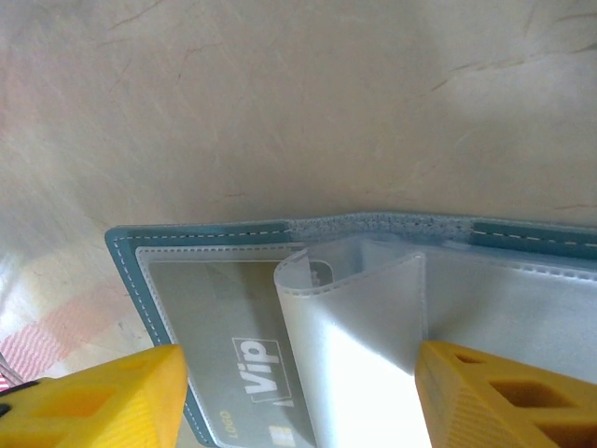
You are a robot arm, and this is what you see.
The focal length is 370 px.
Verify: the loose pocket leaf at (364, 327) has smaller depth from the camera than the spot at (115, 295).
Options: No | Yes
Yes
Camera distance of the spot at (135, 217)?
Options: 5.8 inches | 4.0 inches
5.8 inches
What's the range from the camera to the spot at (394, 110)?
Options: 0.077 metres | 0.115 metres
0.077 metres
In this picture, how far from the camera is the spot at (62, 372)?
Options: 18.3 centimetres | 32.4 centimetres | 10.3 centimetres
32.4 centimetres
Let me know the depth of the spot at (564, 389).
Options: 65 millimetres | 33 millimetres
65 millimetres
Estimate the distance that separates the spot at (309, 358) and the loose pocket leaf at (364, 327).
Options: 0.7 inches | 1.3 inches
0.7 inches
